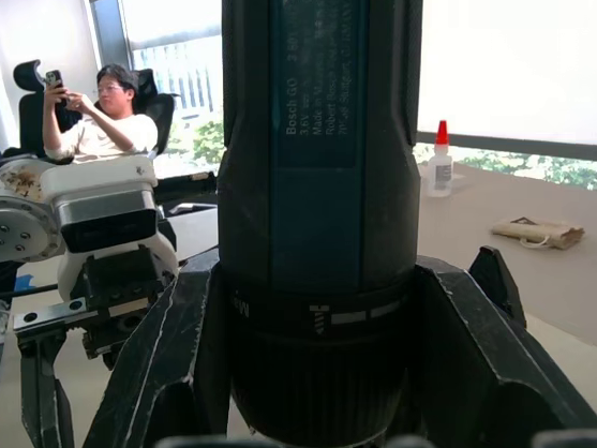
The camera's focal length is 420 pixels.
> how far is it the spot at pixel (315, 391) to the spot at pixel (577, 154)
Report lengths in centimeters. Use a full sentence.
A straight line from the spot at pixel (315, 391) to the spot at pixel (577, 154) would be 92.5 centimetres long.
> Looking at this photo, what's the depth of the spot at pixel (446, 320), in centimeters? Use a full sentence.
The estimated depth of the spot at pixel (446, 320) from the camera is 6.8 centimetres.
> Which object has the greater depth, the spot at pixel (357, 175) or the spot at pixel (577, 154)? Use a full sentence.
Of the spot at pixel (357, 175) and the spot at pixel (577, 154), the camera is farther from the spot at pixel (577, 154).
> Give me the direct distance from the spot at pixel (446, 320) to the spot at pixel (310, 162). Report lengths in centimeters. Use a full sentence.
The direct distance between the spot at pixel (446, 320) and the spot at pixel (310, 162) works out to 3.3 centimetres.
